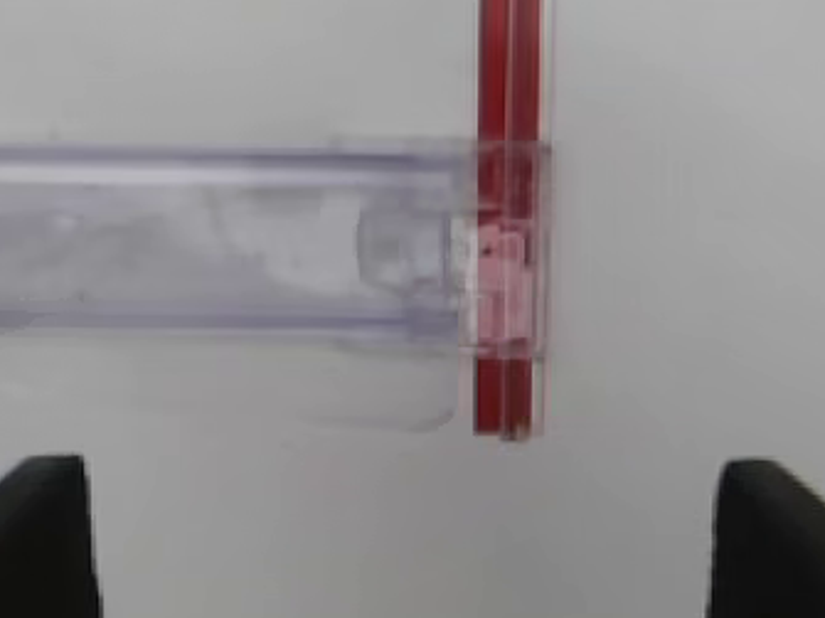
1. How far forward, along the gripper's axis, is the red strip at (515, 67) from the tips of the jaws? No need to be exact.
4 inches
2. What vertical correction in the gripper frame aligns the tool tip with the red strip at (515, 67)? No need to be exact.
Up by 1 inch
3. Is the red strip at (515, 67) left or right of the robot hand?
Right
